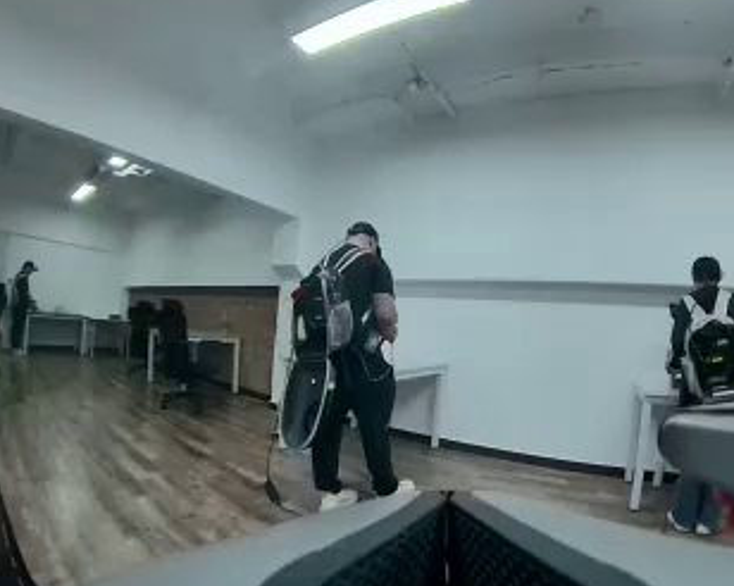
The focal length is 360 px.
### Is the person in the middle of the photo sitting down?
No, they are standing.

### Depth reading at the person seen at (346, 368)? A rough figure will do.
Approximately 1.8 m

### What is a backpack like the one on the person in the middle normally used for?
It is used for carrying things on a person's back.

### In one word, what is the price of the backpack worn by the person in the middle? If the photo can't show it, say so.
Unknown

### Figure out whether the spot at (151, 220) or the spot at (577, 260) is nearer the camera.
The spot at (577, 260)

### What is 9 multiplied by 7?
9 multiplied by 7 is 63.

